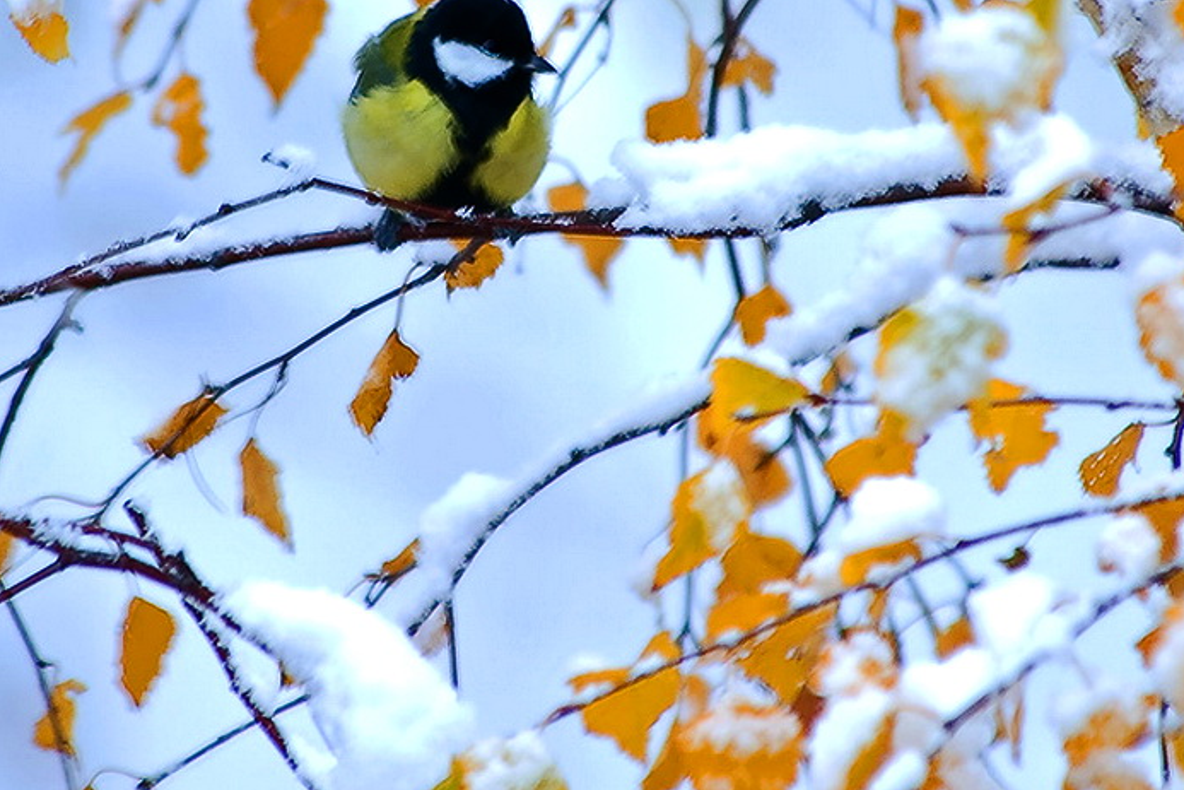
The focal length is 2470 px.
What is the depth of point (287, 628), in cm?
55.7
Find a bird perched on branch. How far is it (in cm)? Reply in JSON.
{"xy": [450, 106], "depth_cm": 87.0}
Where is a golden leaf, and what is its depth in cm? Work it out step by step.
Location: (381, 382)
Endpoints: (359, 428), (402, 339)
Size in pixels = √((402 - 359)² + (428 - 339)²) = 99 px
Physical size ≈ 2.8 cm
Depth = focal length · physical size / size in pixels = 2470 · 2.8 / 99 = 69.9 cm
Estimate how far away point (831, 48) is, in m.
1.144
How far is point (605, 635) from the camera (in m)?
1.075
